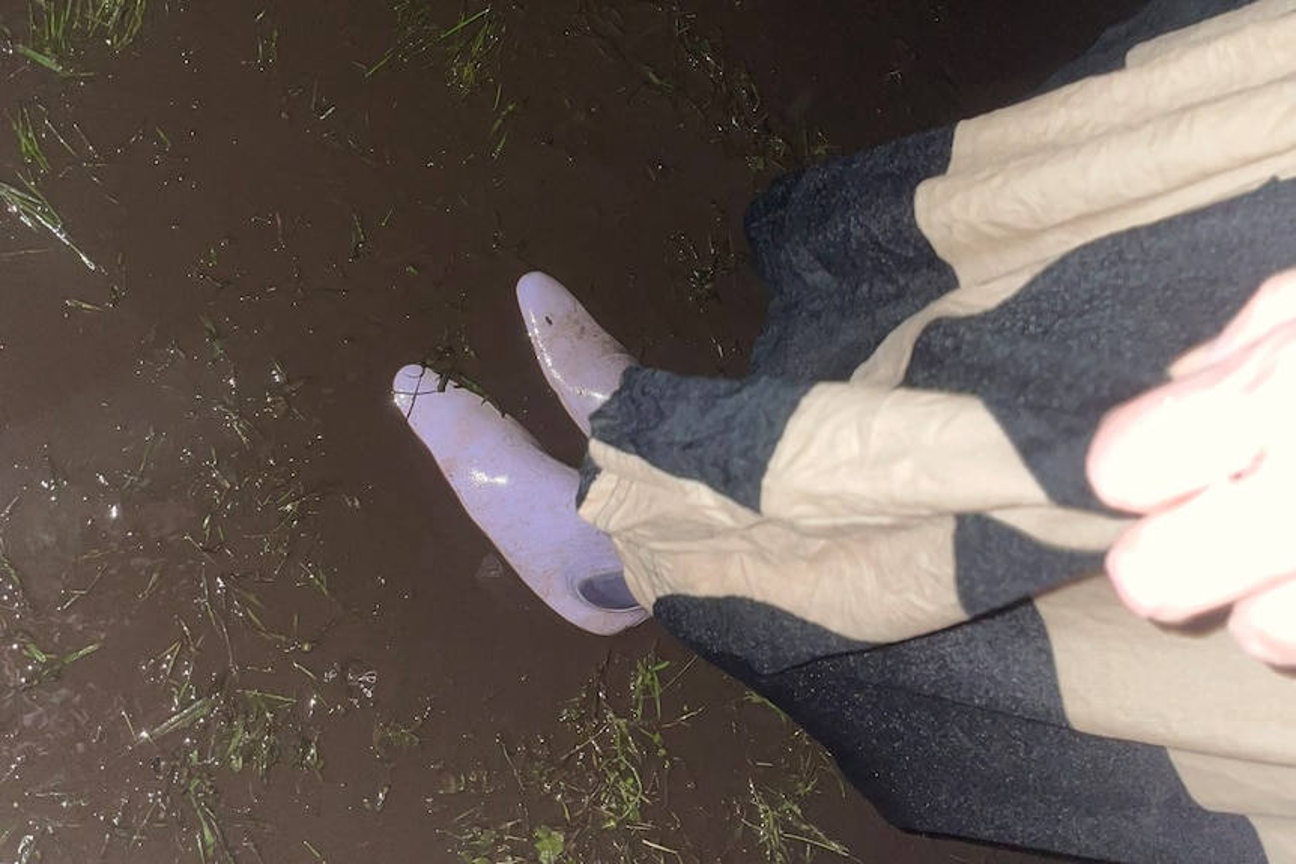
The object referred to as the wet rubber boot at (x=519, y=501) is roughly 260 millimeters long.
